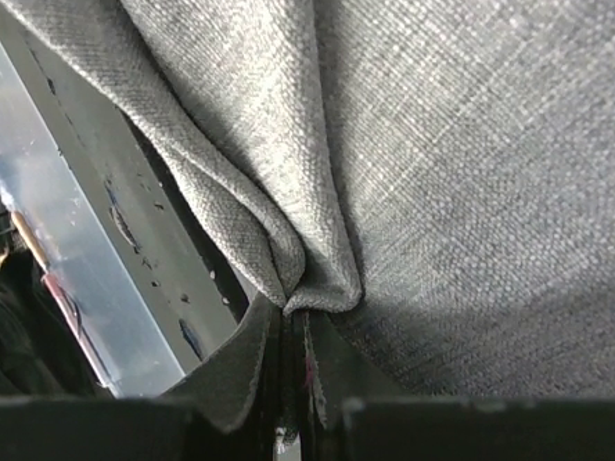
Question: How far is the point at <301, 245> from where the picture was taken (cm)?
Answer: 12.3 cm

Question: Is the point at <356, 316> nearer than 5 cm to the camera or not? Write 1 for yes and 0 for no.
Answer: 0

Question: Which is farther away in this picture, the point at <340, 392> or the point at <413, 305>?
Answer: the point at <413, 305>

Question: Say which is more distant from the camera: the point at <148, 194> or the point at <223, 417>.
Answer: the point at <148, 194>

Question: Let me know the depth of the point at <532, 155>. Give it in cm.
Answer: 7.9 cm

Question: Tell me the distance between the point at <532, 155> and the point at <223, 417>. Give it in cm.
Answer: 5.6 cm

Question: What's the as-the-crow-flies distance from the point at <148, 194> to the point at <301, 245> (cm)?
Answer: 13.1 cm

